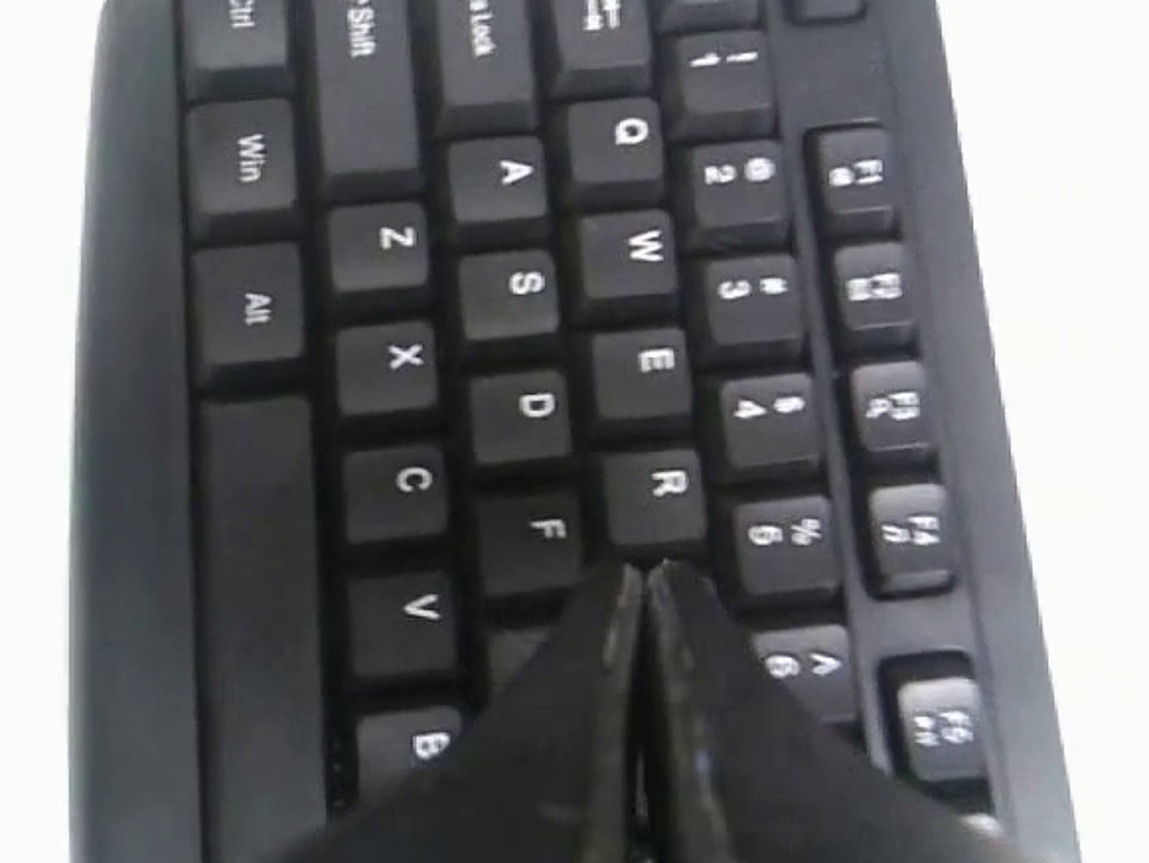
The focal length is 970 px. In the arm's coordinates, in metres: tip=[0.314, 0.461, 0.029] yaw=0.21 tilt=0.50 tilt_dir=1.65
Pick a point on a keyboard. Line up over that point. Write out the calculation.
Keyboard: at (524, 401)
Going straight down, the gripper lands at: (627, 665)
Error right in the image ≈ -0.016 m
Error up in the image ≈ 0.039 m
Image right, in the arm's axes = (cos(yaw), sin(yaw)) = (cos(0.21), sin(0.21)) = (0.978, 0.208)
Image up, in the arm's axes = (-sin(yaw), cos(yaw)) = (-0.208, 0.978)
Move = error right * image right + error up * image up = -0.016 * (0.978, 0.208) + 0.039 * (-0.208, 0.978) = (-0.024, 0.035) m
Target = tip + move = (0.314, 0.461) + (-0.024, 0.035) = (0.290, 0.496) m
Distance to move = sqrt((-0.024)^2 + 0.035^2) = 0.042 m
Lined up before the move (within 0.02 m)? 0.042 >= 0.02, so no
